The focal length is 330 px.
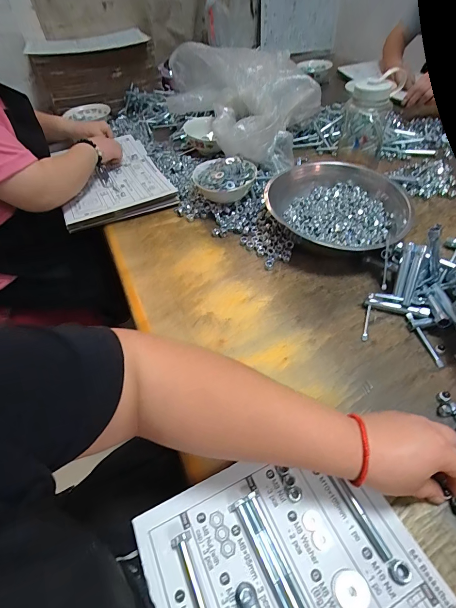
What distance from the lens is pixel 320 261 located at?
1.873 ft

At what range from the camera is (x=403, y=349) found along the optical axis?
0.45 metres

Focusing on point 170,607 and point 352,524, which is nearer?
point 170,607

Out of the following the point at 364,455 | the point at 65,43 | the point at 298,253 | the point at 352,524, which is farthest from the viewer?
the point at 65,43

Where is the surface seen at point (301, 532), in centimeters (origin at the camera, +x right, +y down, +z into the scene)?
(7.2, 22.5, 32.1)

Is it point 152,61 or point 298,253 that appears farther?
point 152,61

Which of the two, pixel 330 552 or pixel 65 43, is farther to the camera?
pixel 65 43

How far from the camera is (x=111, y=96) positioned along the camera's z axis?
4.056ft

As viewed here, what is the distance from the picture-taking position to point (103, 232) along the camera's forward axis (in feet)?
2.30

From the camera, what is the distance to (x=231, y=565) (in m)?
0.31

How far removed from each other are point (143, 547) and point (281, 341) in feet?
0.96

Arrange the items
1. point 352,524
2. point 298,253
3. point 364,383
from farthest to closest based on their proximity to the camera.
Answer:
point 298,253, point 364,383, point 352,524

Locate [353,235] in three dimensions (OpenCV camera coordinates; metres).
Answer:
(0.217, -0.119, 0.567)

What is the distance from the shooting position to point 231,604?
0.29 metres

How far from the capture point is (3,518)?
17.1 cm

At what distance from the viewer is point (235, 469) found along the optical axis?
0.36m

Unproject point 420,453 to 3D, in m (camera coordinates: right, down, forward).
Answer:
(0.171, 0.133, 0.291)

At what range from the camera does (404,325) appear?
480mm

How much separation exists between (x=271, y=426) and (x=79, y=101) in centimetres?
126.5

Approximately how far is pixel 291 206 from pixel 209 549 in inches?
22.32

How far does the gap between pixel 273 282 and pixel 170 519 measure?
368mm

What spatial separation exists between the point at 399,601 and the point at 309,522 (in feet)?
0.29

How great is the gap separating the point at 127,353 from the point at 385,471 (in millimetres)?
245
